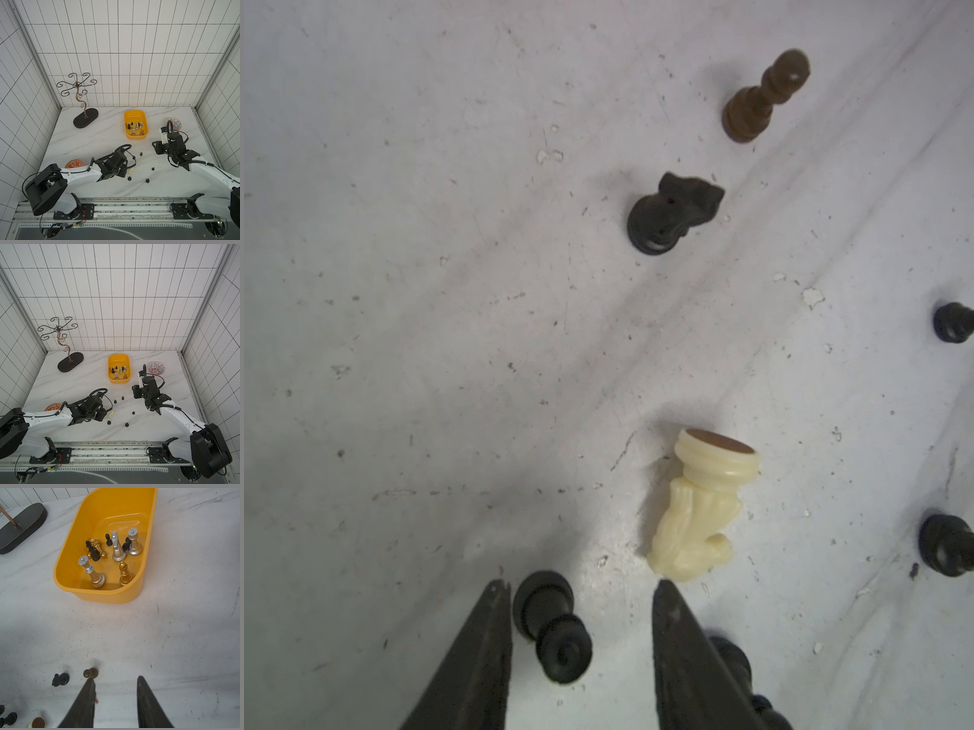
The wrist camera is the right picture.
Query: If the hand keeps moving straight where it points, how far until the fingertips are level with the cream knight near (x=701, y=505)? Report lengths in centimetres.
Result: 2.4 cm
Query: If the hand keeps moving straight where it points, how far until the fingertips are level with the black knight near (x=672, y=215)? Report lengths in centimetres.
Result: 5.9 cm
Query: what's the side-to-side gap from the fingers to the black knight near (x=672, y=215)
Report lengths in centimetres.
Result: Right: 2.8 cm
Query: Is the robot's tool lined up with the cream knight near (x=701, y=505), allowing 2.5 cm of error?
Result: No
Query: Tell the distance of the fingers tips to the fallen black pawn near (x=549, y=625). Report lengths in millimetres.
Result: 10 mm
